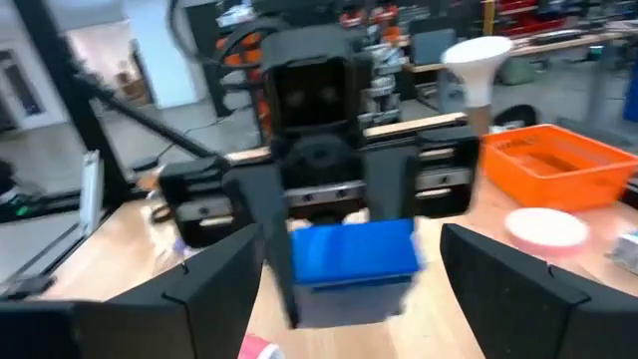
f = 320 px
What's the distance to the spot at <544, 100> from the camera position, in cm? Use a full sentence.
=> The distance from the camera to the spot at <544, 100> is 317.2 centimetres.
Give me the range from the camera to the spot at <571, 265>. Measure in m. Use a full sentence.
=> Measured from the camera, the spot at <571, 265> is 0.297 metres away.
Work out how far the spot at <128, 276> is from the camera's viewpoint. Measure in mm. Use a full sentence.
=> The distance from the camera to the spot at <128, 276> is 399 millimetres.
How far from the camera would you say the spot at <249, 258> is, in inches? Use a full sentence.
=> The spot at <249, 258> is at a depth of 3.5 inches.
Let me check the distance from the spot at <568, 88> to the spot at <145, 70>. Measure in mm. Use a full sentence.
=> Measured in 3D, the distance from the spot at <568, 88> to the spot at <145, 70> is 5106 millimetres.
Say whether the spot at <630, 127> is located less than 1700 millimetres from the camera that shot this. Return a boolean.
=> false
